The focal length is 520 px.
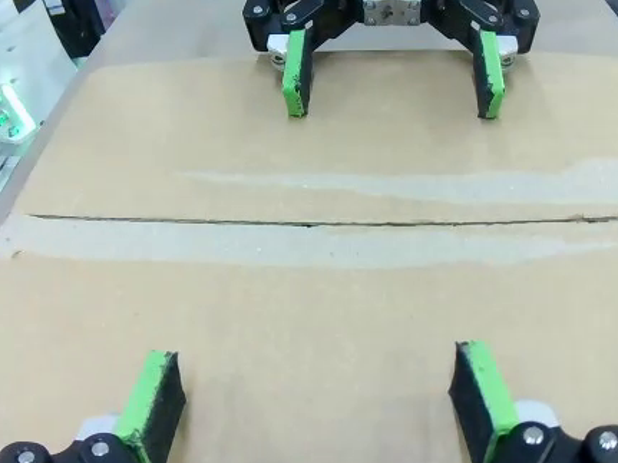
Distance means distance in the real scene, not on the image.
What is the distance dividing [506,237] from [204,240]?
0.11m

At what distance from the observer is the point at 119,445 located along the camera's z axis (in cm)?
9.8

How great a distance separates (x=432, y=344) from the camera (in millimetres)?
150

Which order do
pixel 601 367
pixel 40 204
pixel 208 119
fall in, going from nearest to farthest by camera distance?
pixel 601 367 < pixel 40 204 < pixel 208 119

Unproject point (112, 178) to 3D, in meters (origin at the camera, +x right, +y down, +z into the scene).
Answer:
(-0.082, -0.022, 0.205)

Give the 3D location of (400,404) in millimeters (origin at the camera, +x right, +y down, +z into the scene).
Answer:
(26, 49, 139)

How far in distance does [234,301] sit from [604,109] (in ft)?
0.59

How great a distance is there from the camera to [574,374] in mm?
138

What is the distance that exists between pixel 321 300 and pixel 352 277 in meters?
0.01

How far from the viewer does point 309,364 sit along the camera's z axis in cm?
15.0

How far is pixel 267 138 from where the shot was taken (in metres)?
0.23

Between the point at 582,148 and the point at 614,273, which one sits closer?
the point at 614,273

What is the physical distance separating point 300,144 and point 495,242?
0.333ft

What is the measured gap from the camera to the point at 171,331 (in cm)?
15.9

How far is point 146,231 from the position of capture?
0.612 ft

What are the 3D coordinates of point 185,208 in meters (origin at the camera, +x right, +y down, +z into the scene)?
(-0.046, -0.008, 0.191)

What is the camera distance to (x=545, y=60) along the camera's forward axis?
247mm

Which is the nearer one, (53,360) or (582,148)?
(53,360)

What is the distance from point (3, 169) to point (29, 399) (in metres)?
0.58

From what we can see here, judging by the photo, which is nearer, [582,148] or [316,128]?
[582,148]

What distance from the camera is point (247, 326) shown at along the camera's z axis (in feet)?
0.52

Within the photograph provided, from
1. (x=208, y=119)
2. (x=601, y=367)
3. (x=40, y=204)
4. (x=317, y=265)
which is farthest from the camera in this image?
(x=208, y=119)

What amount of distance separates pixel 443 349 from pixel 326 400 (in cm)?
3.8
